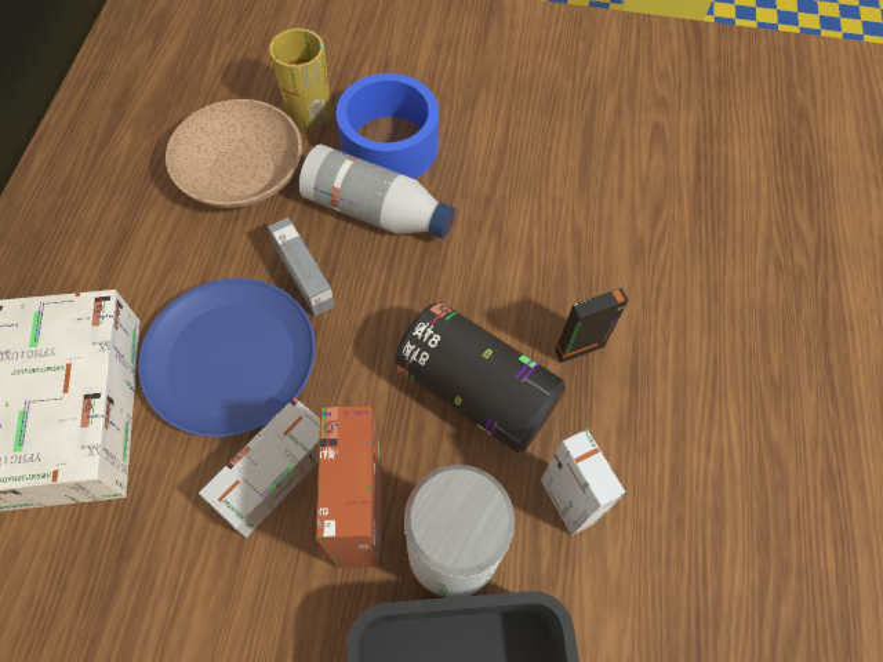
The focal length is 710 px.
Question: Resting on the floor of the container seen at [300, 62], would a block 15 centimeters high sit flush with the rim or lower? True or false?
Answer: false

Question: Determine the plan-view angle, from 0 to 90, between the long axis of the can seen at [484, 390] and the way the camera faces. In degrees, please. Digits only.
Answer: 56

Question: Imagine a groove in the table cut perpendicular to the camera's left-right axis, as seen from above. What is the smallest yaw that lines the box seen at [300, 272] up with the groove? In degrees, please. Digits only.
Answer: 33

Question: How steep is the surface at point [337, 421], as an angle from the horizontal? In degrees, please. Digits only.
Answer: 0

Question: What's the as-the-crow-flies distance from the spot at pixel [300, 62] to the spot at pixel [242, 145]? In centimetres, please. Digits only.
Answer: 10

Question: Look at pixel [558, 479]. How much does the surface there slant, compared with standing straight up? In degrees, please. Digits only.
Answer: 0

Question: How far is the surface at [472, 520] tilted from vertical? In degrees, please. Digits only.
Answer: 90

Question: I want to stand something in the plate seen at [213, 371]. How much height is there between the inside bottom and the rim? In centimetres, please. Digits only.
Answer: 1

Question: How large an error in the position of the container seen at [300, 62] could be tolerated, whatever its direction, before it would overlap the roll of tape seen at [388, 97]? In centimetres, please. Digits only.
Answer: 2

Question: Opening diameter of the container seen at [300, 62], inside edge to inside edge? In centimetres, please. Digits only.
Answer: 4

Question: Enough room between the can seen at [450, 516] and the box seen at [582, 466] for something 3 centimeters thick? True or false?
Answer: true

